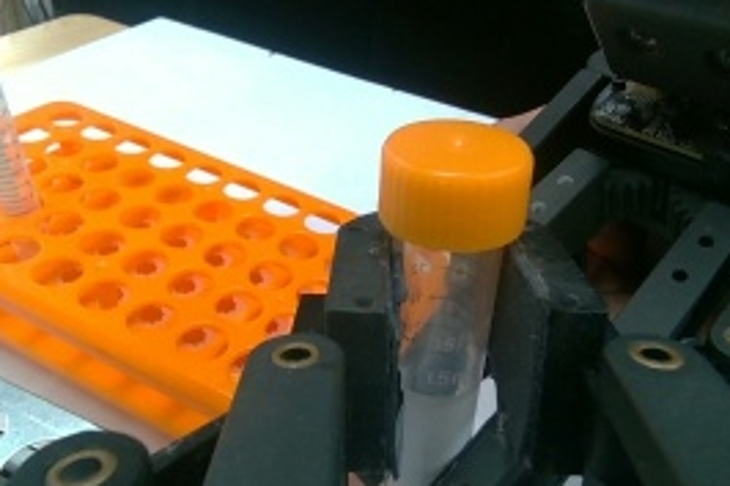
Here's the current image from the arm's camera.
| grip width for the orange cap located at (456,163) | 20 mm |
